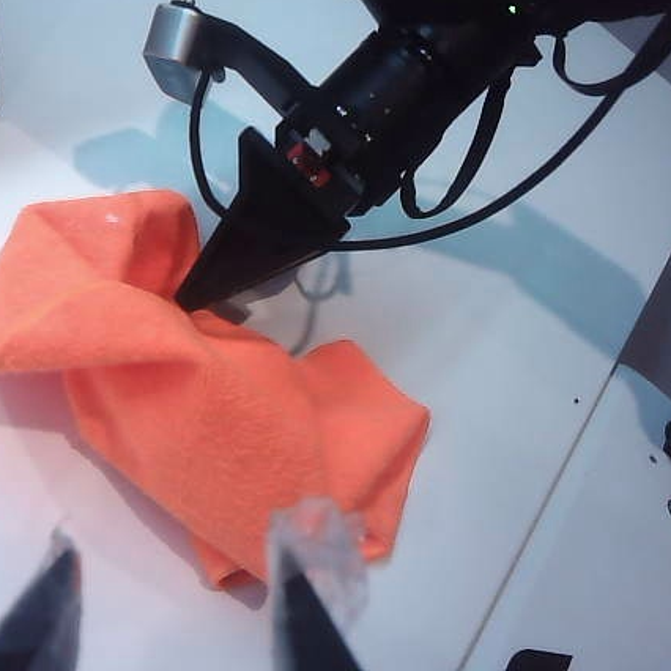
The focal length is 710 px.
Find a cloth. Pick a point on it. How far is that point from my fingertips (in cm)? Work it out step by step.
Where the fingertips would meet: at (175, 581), depth ≈ 9.5 cm
Cloth: at (229, 427), depth ≈ 25.7 cm
Ahead = object depth - fingertip depth = 25.7 - 9.5 = 16.2 cm
Right of the fingertips ≈ 0.4 cm
Down from the fingertips ≈ 1.0 cm
Straight-line distance = √(ahead² + right² + down²) = √(16.2² + 0.4² + 1.0²) = 16.2 cm
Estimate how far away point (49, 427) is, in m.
0.30
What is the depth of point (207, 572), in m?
0.29
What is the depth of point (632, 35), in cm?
100.8
